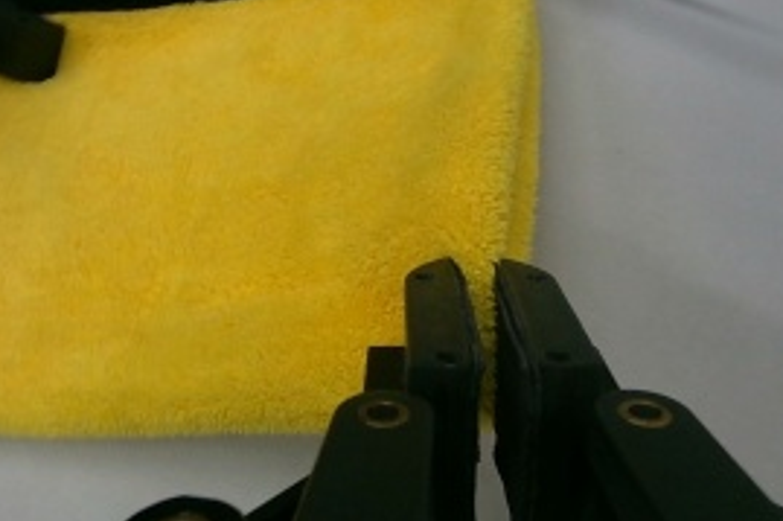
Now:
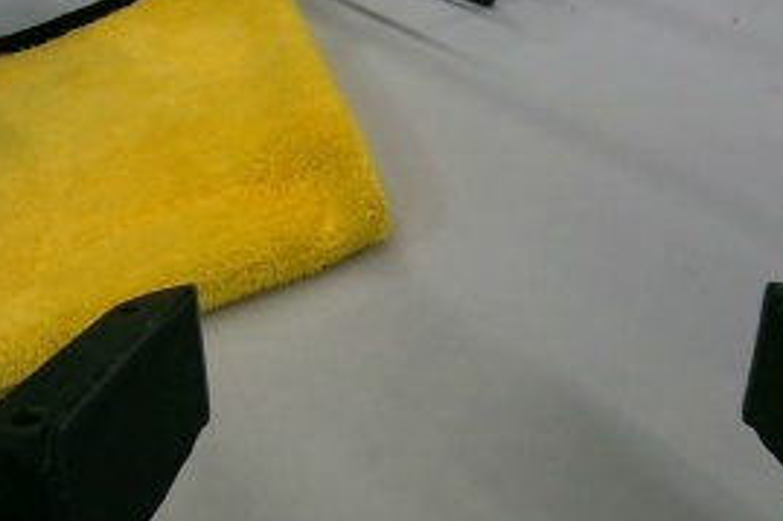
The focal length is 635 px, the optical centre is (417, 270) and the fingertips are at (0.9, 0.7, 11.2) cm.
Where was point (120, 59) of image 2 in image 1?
[310, 45]
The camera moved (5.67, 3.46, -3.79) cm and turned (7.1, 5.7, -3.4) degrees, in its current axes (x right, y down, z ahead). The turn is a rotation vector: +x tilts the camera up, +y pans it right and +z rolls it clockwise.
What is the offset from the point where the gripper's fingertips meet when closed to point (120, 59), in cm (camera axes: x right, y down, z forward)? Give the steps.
Match in image 1: (310, 45)
Lens distortion: small
With the camera's turn undone = (310, 45) rotated by (-7.1, -5.7, 3.4) degrees = (260, 119)
Parallax in x = 260 − 120 = 140 px
Pixels from centre = 260 − 417 = -157 px
Depth = (focal length × move right − pixels from centre × move ahead) ÷ parallax = (635 × 5.67 − (-157) × (-3.79)) ÷ 140 = (3600.45 − 595.03) ÷ 140 = 3005.42 ÷ 140 = 21.5 cm
Right of the camera = (x − centre x) × depth ÷ focal length = (120 − 417) × 21.5 ÷ 635 = -10.1 cm
Down from the camera = (y − centre y) × depth ÷ focal length = (59 − 270) × 21.5 ÷ 635 = -7.1 cm
From the fingertips = (right, down, depth) − fingertips = (-10.1, -7.1, 21.5) − (0.9, 0.7, 11.2) = (-11.0, -7.8, 10.3) cm
Is that point where the fingertips would close? no
